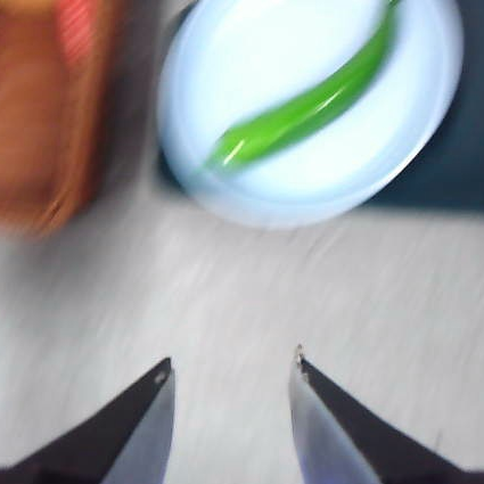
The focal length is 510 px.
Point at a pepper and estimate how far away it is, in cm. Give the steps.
Position in the image: (310, 105)
Edge pixels: (226, 169), (394, 34)
Apparent size = sqrt((394 - 226)^2 + (169 - 34)^2) = 216 px
True size: about 13.9 cm
Distance from the camera = focal length * true size / apparent size = 510 * 13.9 / 216 = 32.8 cm
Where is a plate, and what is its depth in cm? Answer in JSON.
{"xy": [407, 160], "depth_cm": 31.2}
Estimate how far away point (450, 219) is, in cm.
32.4
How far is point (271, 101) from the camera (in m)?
0.373
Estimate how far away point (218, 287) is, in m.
0.382
